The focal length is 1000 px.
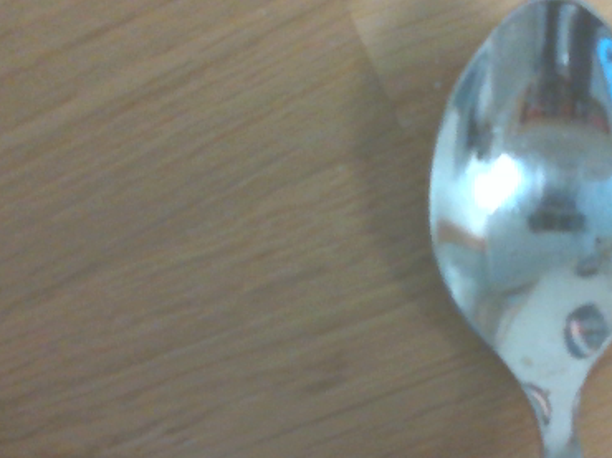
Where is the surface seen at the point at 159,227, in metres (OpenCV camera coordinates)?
(-0.023, 0.000, 0.161)

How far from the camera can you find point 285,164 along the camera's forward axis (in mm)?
161

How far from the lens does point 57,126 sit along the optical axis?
6.44 inches

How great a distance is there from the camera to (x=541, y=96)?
0.480 feet

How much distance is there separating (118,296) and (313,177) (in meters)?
0.036

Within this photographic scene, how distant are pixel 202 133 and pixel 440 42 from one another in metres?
0.041

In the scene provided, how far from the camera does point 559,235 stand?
0.145 meters

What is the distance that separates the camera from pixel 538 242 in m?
0.146

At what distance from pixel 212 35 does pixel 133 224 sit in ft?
0.108

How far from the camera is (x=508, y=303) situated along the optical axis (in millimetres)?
146

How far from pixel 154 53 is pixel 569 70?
0.066 metres

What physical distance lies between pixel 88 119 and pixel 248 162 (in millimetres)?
27

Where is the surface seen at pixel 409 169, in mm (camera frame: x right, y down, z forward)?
(17, -10, 160)

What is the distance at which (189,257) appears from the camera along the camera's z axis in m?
0.160

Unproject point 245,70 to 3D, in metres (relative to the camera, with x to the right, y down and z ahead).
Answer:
(-0.010, -0.026, 0.163)

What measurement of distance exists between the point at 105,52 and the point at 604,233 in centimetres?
8.4

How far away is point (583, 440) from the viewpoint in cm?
15.3

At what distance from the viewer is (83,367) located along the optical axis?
0.159 metres
